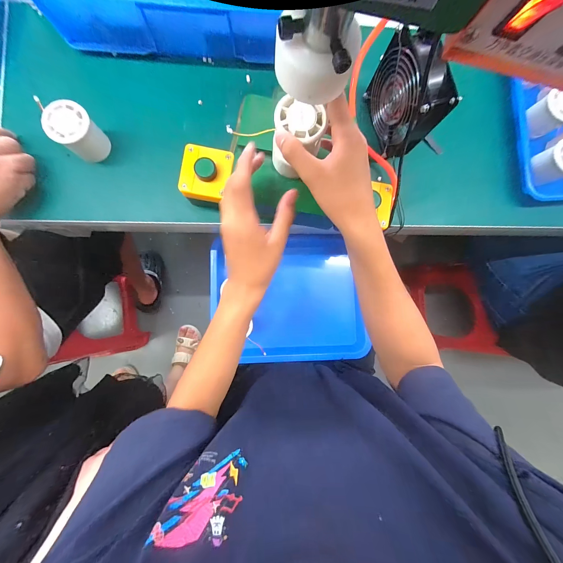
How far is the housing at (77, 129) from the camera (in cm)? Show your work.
Opposite edges: (34, 98), (111, 147)
Actual span ≈ 13.2 cm
Span in the image = √((111 − 34)² + (147 − 98)²) = 91 px
Focal length ≈ 250 px
Depth = focal length × actual span / span in the image = 250 × 13.2 / 91 = 36.3 cm
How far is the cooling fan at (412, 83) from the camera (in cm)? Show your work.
Opposite edges: (394, 33), (432, 148)
Actual span ≈ 17.5 cm
Span in the image = √((432 − 394)² + (148 − 33)²) = 121 px
Depth = focal length × actual span / span in the image = 250 × 17.5 / 121 = 36.2 cm
